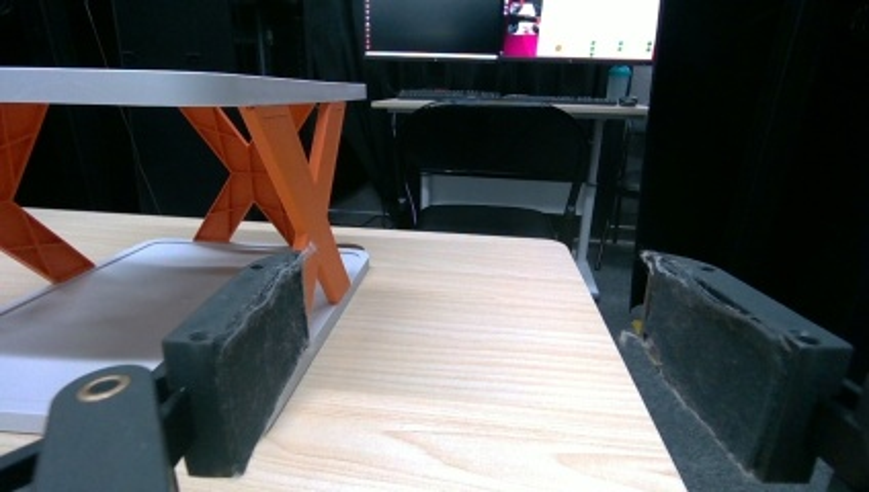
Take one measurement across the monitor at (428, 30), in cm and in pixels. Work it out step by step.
Real size ≈ 59.0 cm
Edges: (365, 30), (503, 30)
Apparent size = 503 - 365 = 138 px
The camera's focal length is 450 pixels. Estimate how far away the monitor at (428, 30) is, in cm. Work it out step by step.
Distance = focal length × real size / apparent size = 450 × 59.0 / 138 = 192.4 cm
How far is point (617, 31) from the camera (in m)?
1.701
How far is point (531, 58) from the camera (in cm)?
184.6
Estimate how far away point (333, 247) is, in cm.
32.3
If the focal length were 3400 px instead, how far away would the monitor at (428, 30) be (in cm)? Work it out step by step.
Distance = focal length × real size / apparent size = 3400 × 59.0 / 138 = 1453.6 cm
